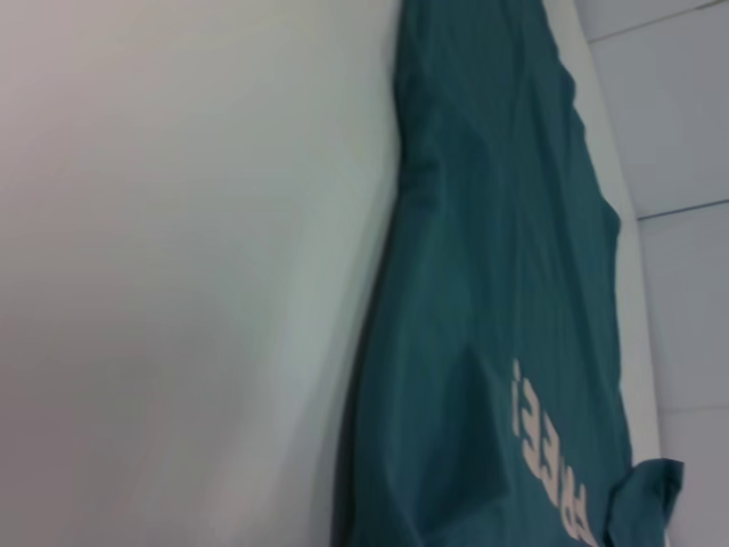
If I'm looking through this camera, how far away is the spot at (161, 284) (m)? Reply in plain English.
Measured from the camera, the spot at (161, 284) is 0.156 m away.

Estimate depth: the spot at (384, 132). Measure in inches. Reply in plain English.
Along the camera's viewing axis, the spot at (384, 132) is 11.1 in out.

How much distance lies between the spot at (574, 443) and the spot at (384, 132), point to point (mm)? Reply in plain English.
The actual distance between the spot at (574, 443) and the spot at (384, 132) is close to 305 mm.

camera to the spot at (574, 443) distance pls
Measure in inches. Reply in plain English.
The estimated depth of the spot at (574, 443) from the camera is 19.3 in.

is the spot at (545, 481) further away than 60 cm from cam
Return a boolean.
False

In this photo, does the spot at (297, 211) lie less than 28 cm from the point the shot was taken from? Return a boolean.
True

